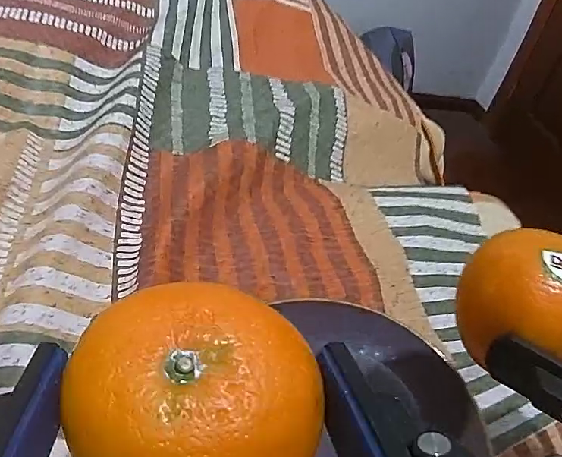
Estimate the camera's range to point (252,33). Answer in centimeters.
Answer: 51.0 centimeters.
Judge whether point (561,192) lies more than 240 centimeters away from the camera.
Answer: No.
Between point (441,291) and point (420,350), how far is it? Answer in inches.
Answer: 3.2 inches.
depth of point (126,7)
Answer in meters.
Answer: 0.454 meters.
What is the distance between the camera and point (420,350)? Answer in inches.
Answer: 10.8 inches.
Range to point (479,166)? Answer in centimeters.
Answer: 186.6 centimeters.
